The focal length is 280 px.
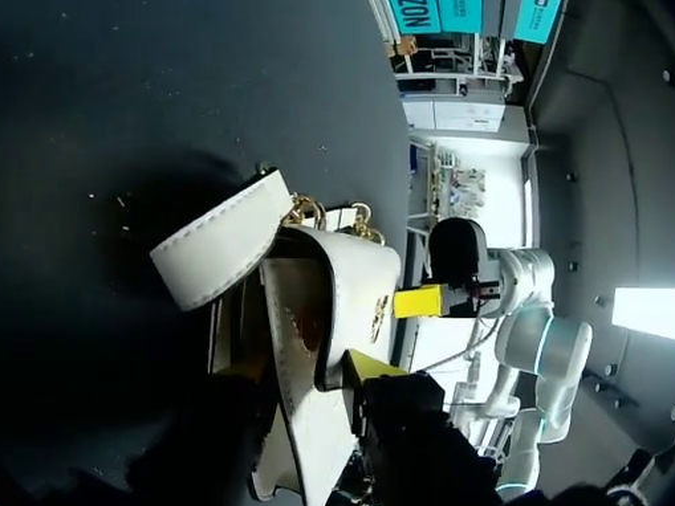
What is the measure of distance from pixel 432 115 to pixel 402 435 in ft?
15.112

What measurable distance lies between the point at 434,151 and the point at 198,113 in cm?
505.4

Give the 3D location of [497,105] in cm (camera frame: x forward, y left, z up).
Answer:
(319.8, -240.4, 212.3)

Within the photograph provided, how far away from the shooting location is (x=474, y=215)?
477.2 cm

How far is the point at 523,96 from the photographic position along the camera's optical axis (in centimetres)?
370.6

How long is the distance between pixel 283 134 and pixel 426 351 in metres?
4.923

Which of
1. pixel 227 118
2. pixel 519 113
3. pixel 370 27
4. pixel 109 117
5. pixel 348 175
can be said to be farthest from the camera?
pixel 519 113

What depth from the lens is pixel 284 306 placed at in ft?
0.320

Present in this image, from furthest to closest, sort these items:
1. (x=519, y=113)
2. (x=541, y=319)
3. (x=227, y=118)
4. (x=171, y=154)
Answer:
(x=519, y=113), (x=541, y=319), (x=227, y=118), (x=171, y=154)

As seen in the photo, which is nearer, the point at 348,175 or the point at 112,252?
the point at 112,252

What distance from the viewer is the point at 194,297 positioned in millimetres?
64

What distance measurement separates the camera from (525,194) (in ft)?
14.420

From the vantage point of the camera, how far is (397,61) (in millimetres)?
3020

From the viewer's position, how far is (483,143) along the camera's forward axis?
4258 mm

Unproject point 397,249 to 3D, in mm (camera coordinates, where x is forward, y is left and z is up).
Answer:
(556, -120, 7)

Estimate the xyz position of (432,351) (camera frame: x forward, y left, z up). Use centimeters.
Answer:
(441.8, -166.3, -167.7)

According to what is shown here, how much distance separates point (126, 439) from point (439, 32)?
116.0cm

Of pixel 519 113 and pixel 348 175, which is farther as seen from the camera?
pixel 519 113

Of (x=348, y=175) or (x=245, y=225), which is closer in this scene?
(x=245, y=225)

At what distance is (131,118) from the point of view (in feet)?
0.189

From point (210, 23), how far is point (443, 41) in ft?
11.595

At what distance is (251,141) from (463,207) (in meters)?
5.342

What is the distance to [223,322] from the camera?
0.318 ft
